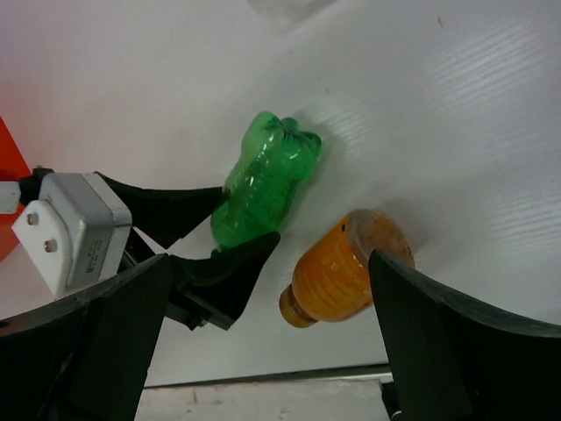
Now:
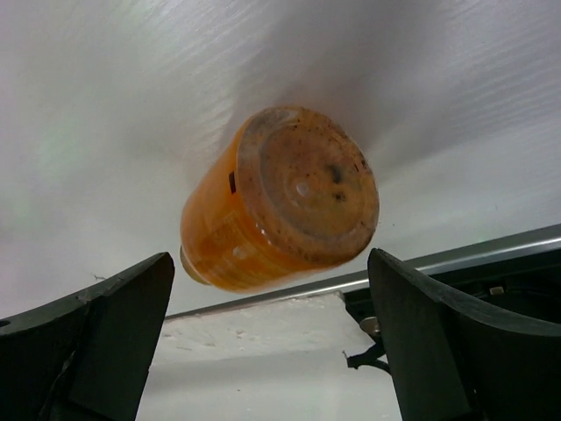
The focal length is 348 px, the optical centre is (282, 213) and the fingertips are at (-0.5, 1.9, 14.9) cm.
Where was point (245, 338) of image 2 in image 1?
[286, 419]
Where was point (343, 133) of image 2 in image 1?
[400, 233]
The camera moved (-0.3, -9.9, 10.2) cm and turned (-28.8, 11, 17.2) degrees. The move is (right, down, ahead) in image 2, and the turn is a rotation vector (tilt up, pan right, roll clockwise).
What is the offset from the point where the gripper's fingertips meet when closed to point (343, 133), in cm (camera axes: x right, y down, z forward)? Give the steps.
Same point in image 1: (400, 233)
Lens distortion: small
Without the rotation = (400, 233) rotated by (28.8, -11, -17.2) degrees = (312, 22)
Disparity in y = 22 − 133 = -111 px
Pixels from centre = 22 − 213 = -191 px
Depth = (focal length × move down − pixels from centre × move ahead) / disparity = (348 × (-9.9) − (-191) × 10.2) / (-111) = (-3445.2 − (-1948.2)) / (-111) = -1497 / (-111) = 13.5 cm
Right of the camera = (x − centre x) × depth / focal length = (343 − 282) × 13.5 / 348 = 2.4 cm
Down from the camera = (y − centre y) × depth / focal length = (133 − 213) × 13.5 / 348 = -3.1 cm
Offset = (right, down, depth) − fingertips = (2.4, -3.1, 13.5) − (-0.5, 1.9, 14.9) = (2.9, -5.0, -1.4) cm
If I closed now, would that point be between the fingertips? no
